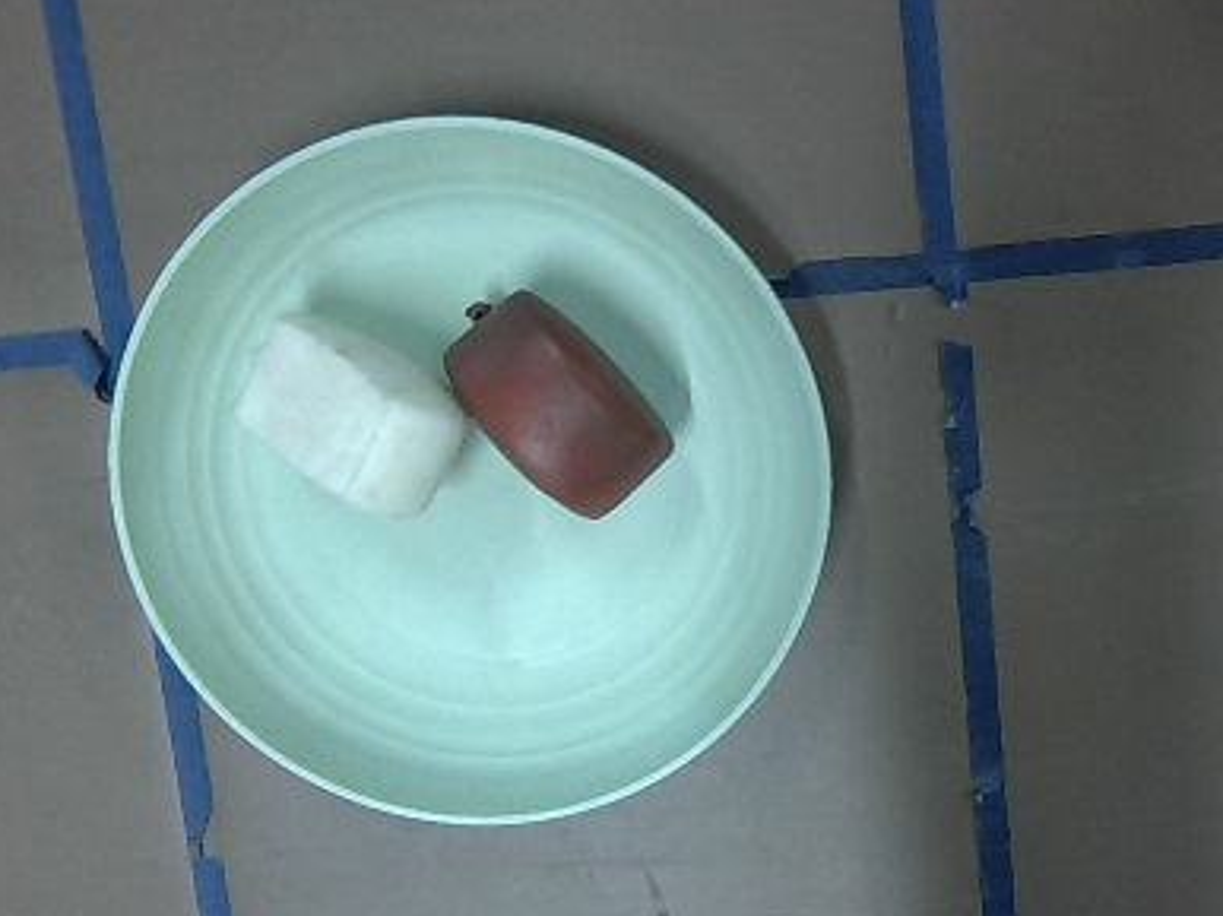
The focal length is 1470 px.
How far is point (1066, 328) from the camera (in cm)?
42.9
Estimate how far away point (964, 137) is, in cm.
42.1
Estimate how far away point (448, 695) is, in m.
0.440
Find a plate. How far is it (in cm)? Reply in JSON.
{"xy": [499, 654], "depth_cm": 44.0}
